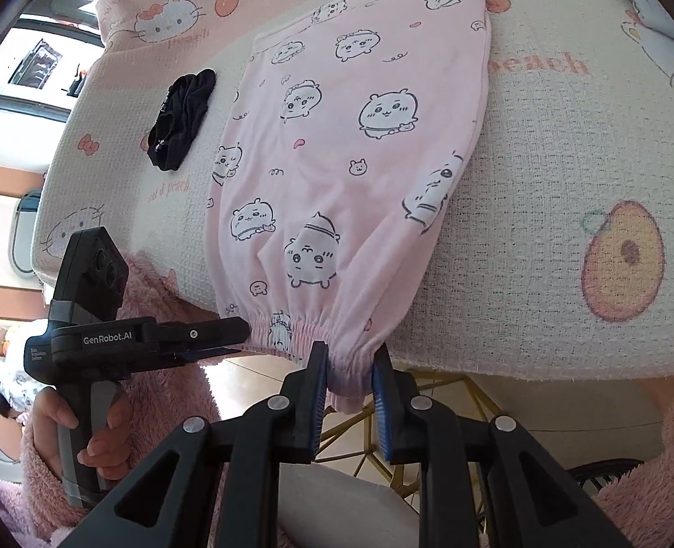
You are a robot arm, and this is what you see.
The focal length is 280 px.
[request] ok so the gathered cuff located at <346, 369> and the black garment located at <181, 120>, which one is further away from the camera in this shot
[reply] the black garment
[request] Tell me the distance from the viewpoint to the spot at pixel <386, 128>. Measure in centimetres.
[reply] That's 15.1 centimetres.
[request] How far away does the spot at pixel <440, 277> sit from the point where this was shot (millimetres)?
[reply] Looks like 141 millimetres.
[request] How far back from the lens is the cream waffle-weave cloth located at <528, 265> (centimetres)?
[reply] Around 11.7 centimetres.
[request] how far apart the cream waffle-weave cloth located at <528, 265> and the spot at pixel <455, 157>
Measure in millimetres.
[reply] That's roughly 66 millimetres.
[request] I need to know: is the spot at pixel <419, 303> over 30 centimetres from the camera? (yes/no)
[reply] no
